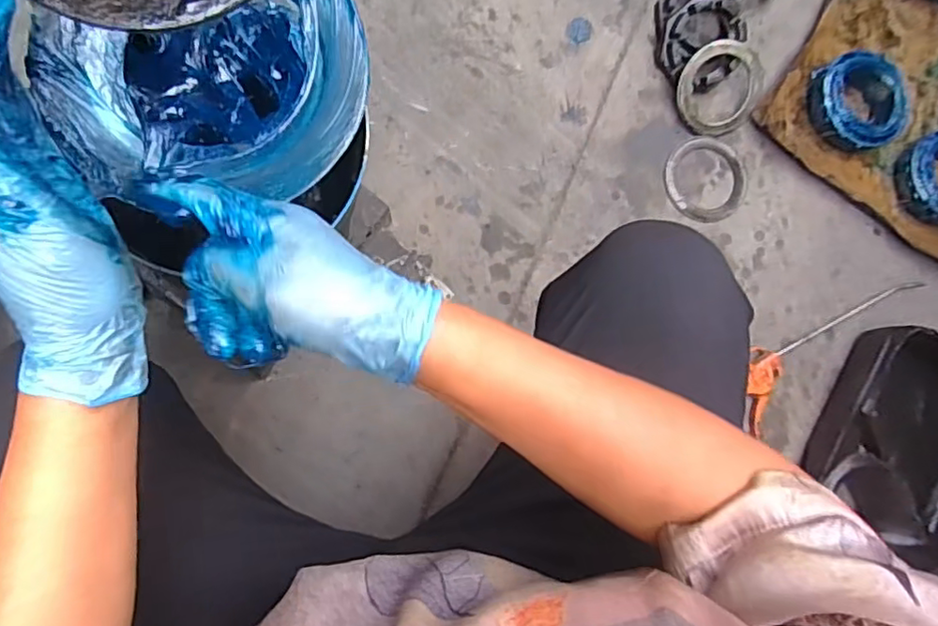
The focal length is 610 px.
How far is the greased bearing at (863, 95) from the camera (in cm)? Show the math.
Endpoints: (805, 101), (908, 101)
Actual size ≈ 15.0 cm
Size in pixels = 908 − 805 = 103 px
Depth = focal length × actual size ÷ size in pixels = 610 × 15.0 ÷ 103 = 88.8 cm
